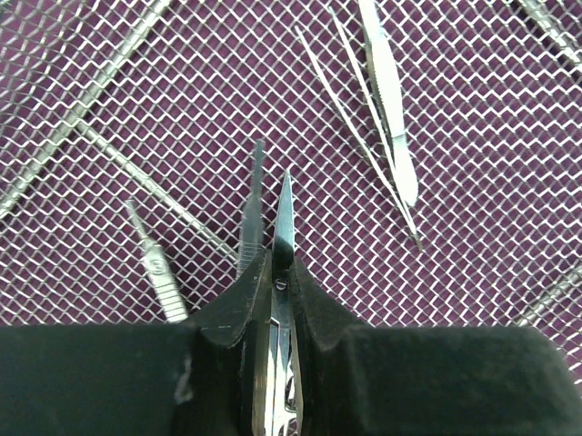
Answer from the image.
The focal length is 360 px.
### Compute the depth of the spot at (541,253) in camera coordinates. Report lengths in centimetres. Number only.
15.9

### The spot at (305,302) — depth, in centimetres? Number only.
9.7

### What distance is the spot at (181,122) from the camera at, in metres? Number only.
0.142

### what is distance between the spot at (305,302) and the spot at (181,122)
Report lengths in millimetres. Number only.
89

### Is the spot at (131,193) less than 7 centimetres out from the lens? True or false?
False

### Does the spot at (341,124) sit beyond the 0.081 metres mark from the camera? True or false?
True

